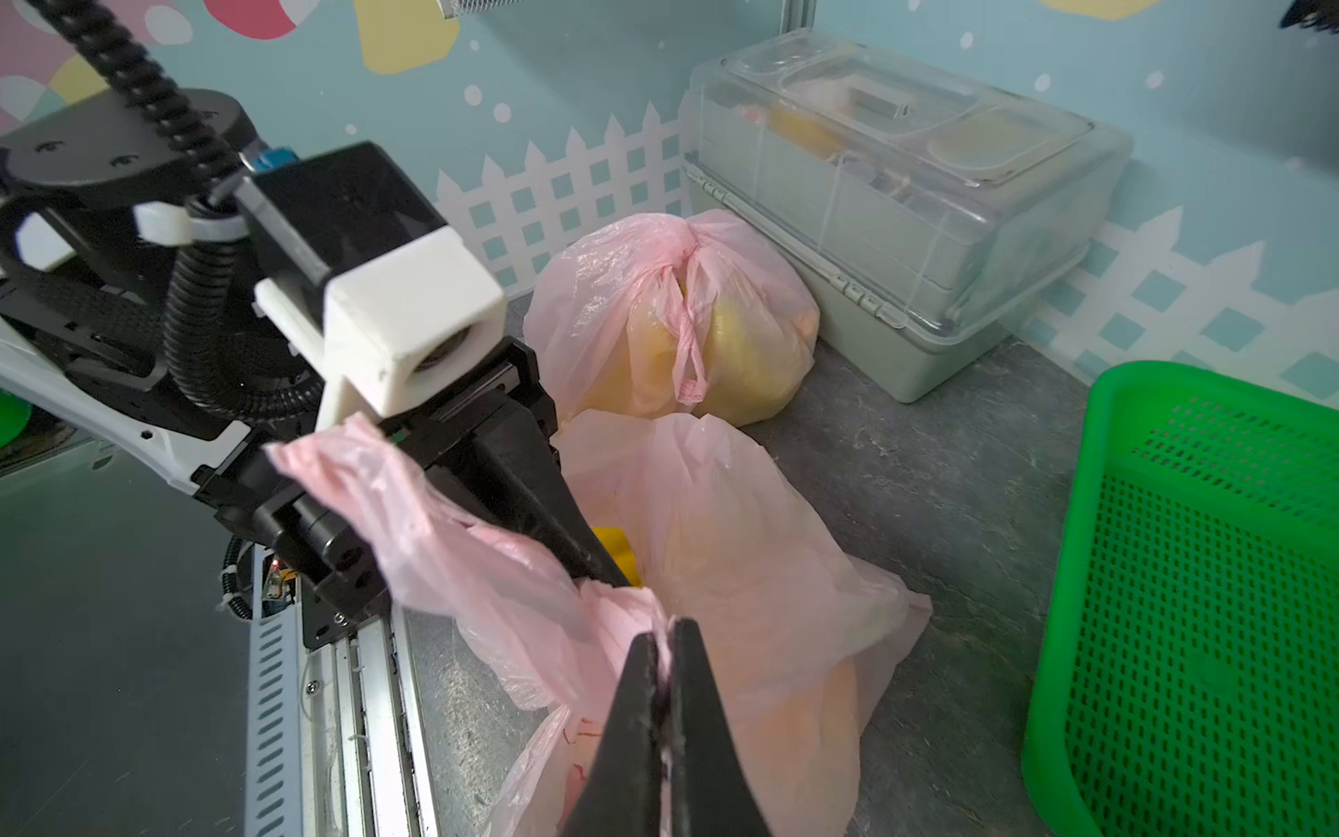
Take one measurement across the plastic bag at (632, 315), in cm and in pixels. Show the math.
True size ≈ 29.1 cm
Endpoints: (527, 314), (818, 318)
Apparent size = √((818 - 527)² + (318 - 314)²) = 291 px
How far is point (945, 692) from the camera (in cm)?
35.5
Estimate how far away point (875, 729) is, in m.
0.345
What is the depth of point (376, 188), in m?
0.104
